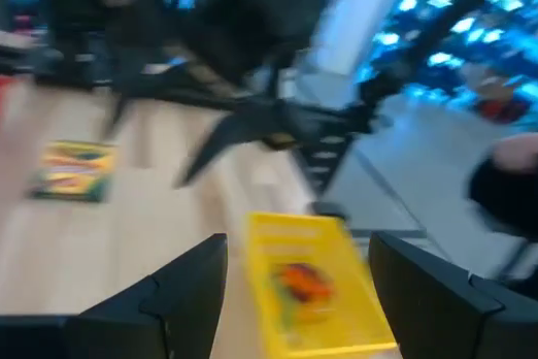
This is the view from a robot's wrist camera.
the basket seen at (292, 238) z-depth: 0.375 m
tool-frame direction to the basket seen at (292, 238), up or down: down
